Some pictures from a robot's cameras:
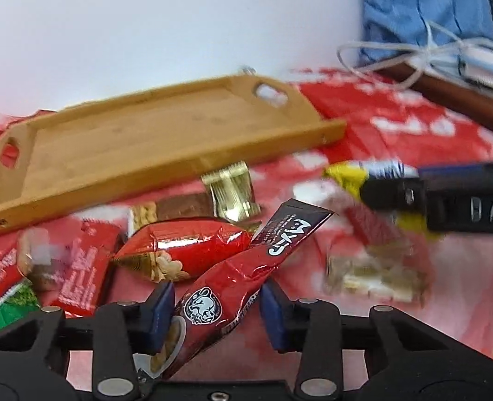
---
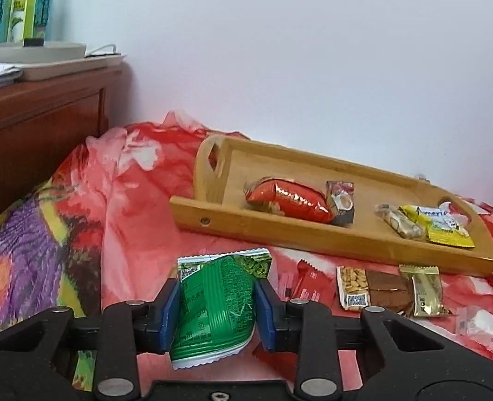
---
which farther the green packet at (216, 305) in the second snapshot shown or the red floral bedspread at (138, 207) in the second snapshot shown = the red floral bedspread
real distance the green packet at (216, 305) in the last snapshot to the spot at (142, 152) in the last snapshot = 410 millimetres
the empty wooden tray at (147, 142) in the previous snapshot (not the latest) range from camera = 396 millimetres
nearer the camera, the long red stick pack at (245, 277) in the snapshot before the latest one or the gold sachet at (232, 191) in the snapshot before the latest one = the long red stick pack
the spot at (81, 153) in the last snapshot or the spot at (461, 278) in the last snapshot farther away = the spot at (81, 153) in the last snapshot
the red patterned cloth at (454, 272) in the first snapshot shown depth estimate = 229 millimetres
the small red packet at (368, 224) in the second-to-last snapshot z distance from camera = 263 millimetres
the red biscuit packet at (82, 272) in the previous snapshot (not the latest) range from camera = 211 millimetres
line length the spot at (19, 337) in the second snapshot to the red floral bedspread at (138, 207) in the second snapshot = 277 millimetres
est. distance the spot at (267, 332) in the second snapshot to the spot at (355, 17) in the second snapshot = 693 millimetres
